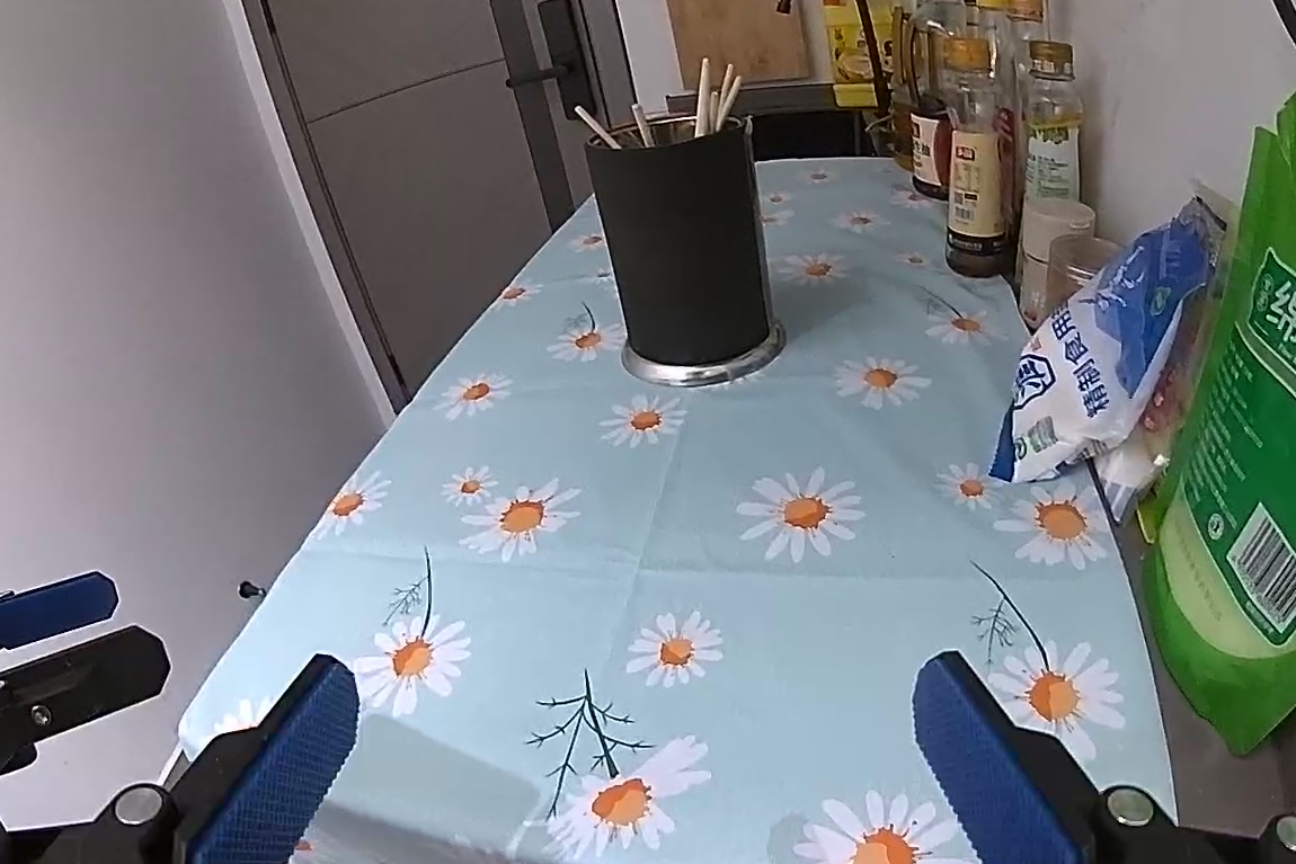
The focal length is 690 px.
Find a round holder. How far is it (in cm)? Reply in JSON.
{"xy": [680, 204], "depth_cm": 39.1}
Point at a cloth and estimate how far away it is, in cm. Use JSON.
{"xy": [636, 626], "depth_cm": 31.1}
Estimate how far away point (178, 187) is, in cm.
126.3
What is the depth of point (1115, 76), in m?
0.33
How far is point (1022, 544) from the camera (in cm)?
29.6
